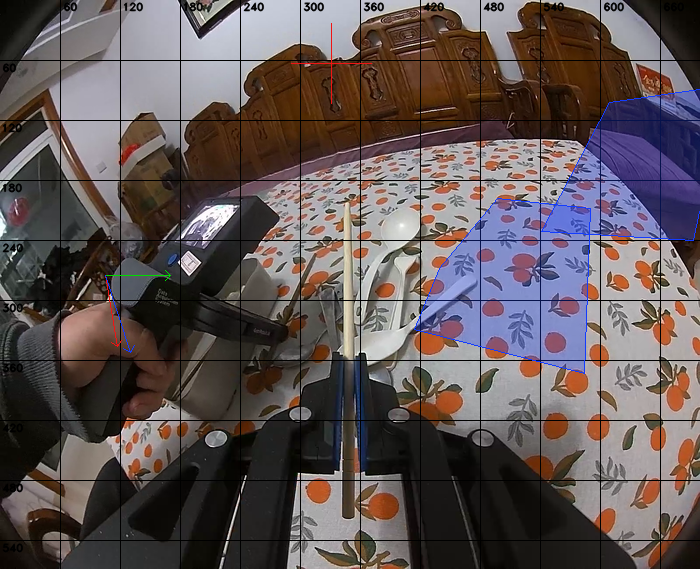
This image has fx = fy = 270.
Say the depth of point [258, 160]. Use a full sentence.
Along the camera's viewing axis, point [258, 160] is 1441 mm out.
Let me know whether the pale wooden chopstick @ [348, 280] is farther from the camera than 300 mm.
No.
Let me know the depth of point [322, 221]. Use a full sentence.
From the viewpoint of this photo, point [322, 221] is 459 mm away.
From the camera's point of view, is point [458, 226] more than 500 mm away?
No.
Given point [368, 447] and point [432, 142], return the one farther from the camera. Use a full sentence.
Given point [368, 447] and point [432, 142], the farther one from the lens is point [432, 142].
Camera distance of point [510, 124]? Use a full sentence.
In camera coordinates, point [510, 124] has a depth of 742 mm.
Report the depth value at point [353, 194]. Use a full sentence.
From the viewpoint of this photo, point [353, 194] is 494 mm away.
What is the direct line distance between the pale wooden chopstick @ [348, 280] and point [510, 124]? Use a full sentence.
A straight line from the pale wooden chopstick @ [348, 280] to point [510, 124] would be 1079 mm long.
